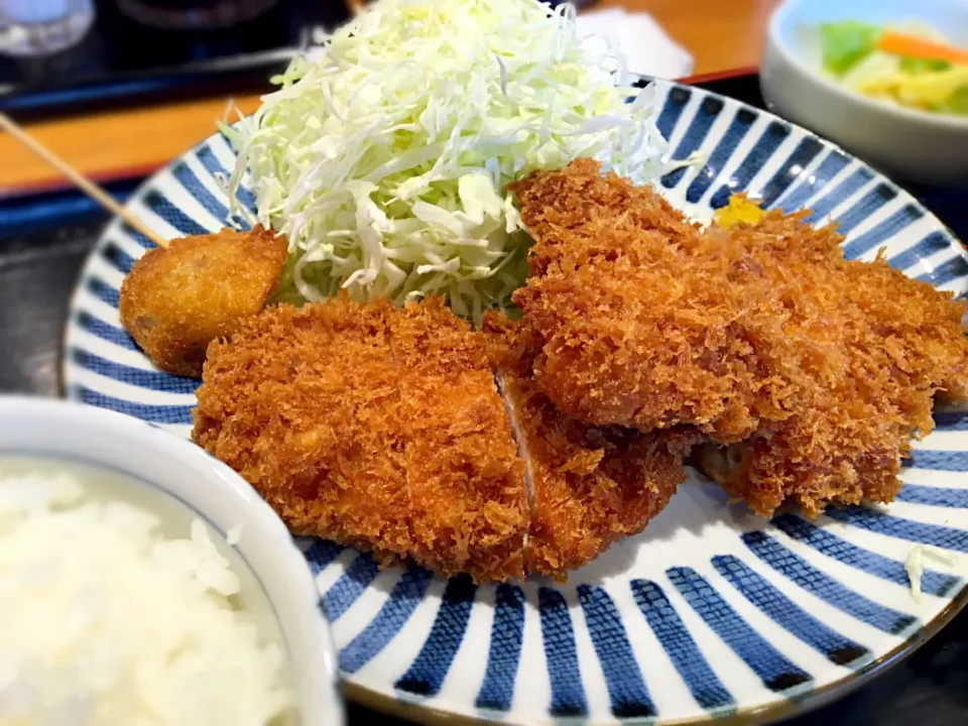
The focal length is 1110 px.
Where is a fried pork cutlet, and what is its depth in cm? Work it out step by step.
Pixel: (422, 440)
Edge pixels: (205, 375), (660, 508)
Span in the image = √((660 - 205)² + (508 - 375)²) = 474 px
Physical span ≈ 12.5 cm
Distance = focal length · physical span / span in the image = 1110 · 12.5 / 474 = 29.3 cm
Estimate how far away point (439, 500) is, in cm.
28.3
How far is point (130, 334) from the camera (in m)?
0.336
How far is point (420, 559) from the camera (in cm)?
28.5
